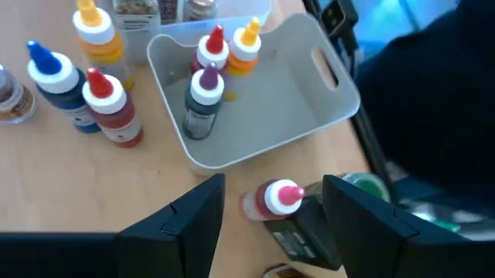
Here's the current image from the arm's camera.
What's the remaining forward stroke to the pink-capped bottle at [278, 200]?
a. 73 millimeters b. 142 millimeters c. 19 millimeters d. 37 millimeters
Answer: a.
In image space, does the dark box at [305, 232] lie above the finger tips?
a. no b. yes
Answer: a.
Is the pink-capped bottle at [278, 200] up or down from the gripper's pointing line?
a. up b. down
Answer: b.
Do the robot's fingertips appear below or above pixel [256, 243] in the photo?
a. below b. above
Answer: b.
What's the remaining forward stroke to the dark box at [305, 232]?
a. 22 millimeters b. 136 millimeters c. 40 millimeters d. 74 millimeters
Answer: d.
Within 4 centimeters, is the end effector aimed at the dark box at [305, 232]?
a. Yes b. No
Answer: b.
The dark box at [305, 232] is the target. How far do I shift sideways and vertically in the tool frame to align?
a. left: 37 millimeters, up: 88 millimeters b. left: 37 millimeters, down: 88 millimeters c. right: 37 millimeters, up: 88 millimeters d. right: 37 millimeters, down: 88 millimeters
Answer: d.
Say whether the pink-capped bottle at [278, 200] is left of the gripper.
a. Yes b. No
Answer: b.
